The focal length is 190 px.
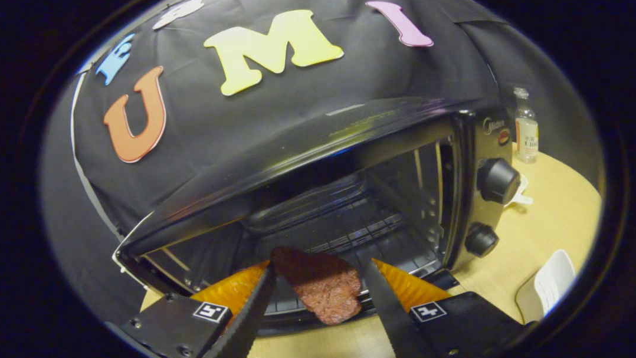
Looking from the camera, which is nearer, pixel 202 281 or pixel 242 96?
pixel 202 281

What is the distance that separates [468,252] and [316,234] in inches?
7.82

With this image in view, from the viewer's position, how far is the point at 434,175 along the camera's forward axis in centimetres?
12.2

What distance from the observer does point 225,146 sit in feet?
1.473

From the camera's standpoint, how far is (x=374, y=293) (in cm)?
10.9

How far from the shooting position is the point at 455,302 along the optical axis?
2.12 inches

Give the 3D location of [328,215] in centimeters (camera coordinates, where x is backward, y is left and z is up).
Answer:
(-28.9, -1.6, -6.5)

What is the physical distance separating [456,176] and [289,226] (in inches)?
9.87

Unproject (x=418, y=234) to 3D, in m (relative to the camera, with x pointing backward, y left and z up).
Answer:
(-0.180, -0.111, -0.069)

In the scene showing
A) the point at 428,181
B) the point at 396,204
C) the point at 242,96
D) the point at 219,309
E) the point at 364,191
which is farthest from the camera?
the point at 242,96

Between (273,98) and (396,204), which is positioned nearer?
(396,204)

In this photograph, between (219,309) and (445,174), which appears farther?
(445,174)

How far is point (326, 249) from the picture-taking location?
8.69 inches

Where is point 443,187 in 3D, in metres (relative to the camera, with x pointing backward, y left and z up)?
(-0.115, -0.091, -0.006)

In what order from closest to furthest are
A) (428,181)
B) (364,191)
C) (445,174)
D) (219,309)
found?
(219,309)
(445,174)
(428,181)
(364,191)

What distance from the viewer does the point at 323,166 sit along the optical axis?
3.27 inches

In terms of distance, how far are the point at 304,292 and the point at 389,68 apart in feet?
2.037

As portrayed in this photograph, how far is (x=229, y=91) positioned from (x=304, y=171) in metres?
0.482

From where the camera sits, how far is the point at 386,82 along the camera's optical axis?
1.493 ft

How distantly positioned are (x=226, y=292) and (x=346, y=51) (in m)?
0.616

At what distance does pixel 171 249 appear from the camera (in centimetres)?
13.4

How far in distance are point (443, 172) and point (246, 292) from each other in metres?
0.158

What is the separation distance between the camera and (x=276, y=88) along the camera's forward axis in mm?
431
